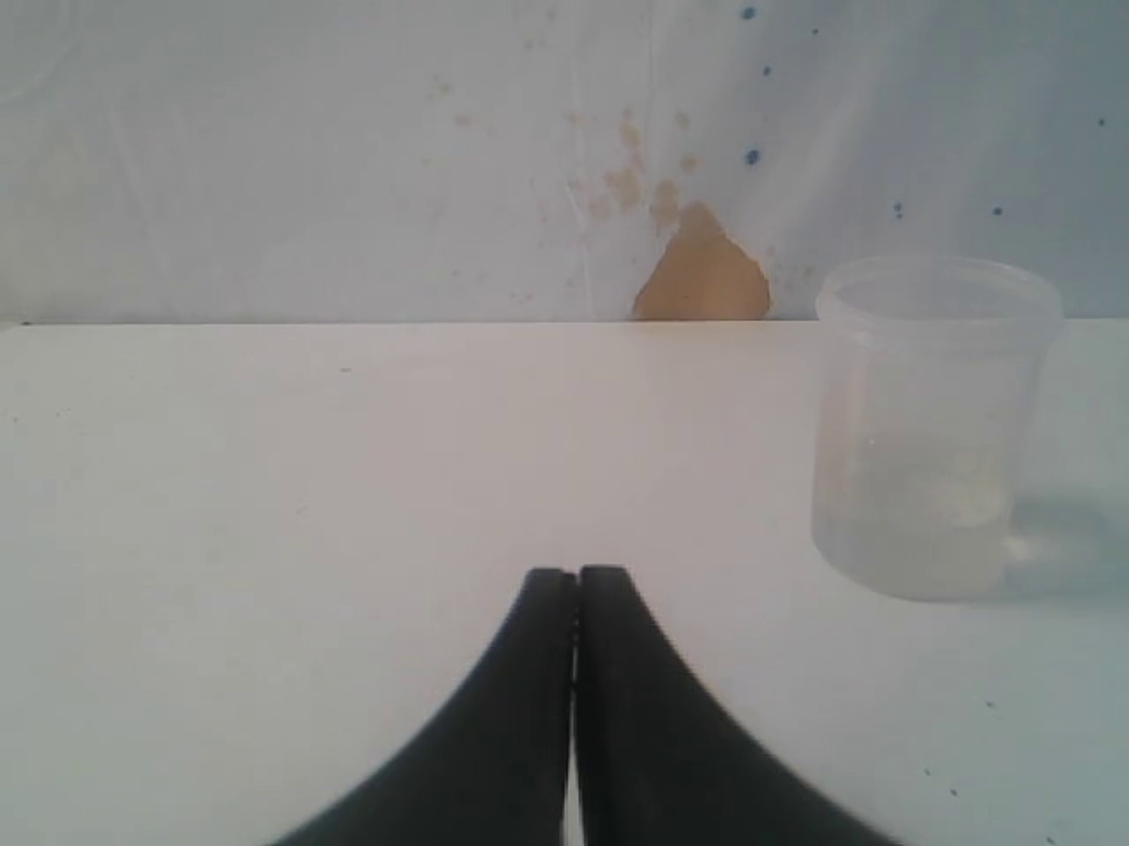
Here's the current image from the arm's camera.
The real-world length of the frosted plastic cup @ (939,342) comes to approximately 158 mm.
